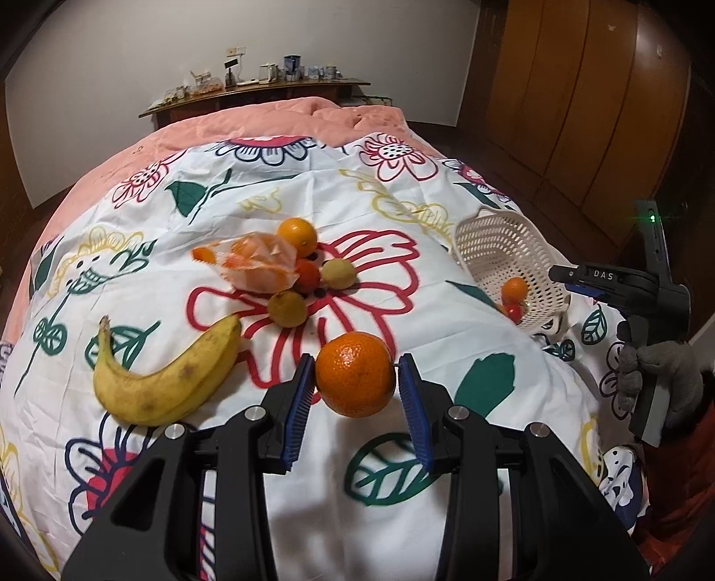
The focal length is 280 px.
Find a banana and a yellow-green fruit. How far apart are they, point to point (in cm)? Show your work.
Banana: pixel (160, 398), depth: about 11.8 cm
Yellow-green fruit: pixel (338, 273), depth: about 21.8 cm
Difference in the image plane: about 12.3 cm
Depth difference = 21.8 - 11.8 = 10.0 cm
Straight-line distance = sqrt(difference in the image plane^2 + depth difference^2) = sqrt(12.3^2 + 10.0^2) = 15.9 cm
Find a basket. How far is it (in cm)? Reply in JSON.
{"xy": [497, 246], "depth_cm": 37.9}
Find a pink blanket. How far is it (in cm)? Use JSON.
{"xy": [316, 118], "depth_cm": 70.5}
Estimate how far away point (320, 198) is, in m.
0.300
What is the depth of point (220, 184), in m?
0.369
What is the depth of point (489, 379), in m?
0.150
